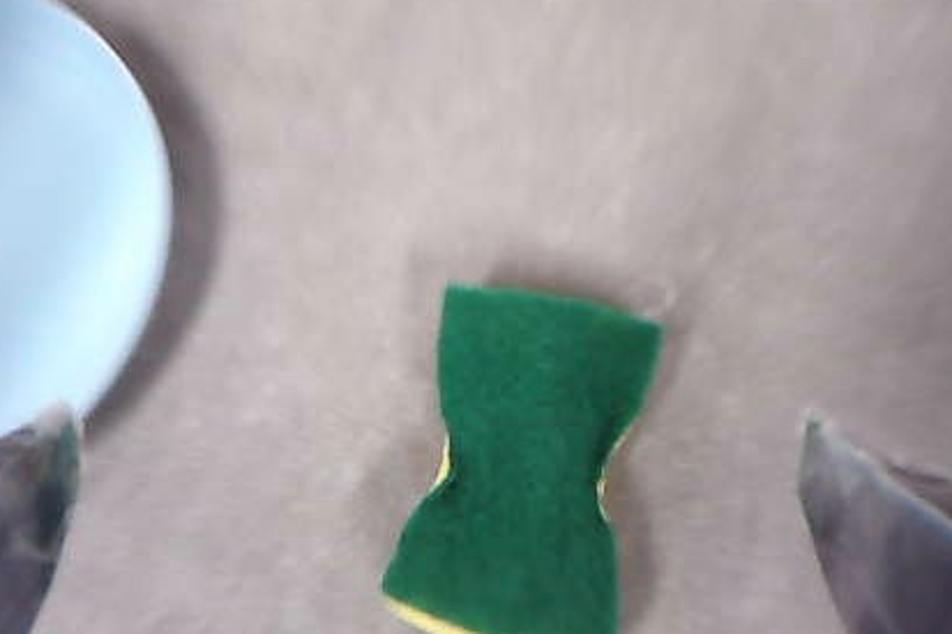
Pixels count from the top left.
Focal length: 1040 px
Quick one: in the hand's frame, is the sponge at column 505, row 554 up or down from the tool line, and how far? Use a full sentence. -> The gripper's vertical error to the sponge at column 505, row 554, expressed in its own frame, is 11.1 centimetres down.
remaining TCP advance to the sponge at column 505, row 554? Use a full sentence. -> The axial distance from the jaws to the sponge at column 505, row 554 is 11.9 centimetres.
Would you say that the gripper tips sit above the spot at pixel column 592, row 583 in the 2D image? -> Yes.
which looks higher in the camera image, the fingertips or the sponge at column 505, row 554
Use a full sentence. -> The fingertips are higher in the camera image.
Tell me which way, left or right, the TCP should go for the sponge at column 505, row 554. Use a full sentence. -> Relative to the end effector, the sponge at column 505, row 554 falls on the right.
